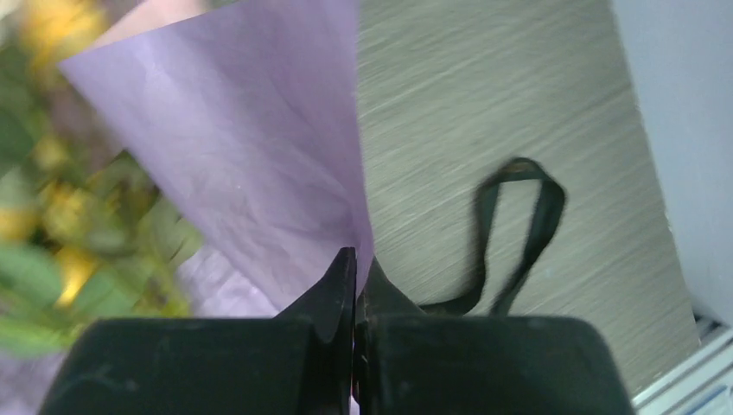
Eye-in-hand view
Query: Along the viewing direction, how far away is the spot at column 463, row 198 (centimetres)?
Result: Somewhere near 30.7 cm.
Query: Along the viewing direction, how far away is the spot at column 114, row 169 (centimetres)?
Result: Somewhere near 20.8 cm.
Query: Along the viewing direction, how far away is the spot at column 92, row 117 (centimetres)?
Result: Somewhere near 20.2 cm.
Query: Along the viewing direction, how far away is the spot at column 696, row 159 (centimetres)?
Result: Somewhere near 33.3 cm.
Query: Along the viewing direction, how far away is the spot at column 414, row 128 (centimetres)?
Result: Somewhere near 28.8 cm.
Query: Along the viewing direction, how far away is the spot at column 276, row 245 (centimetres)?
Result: Somewhere near 23.3 cm.
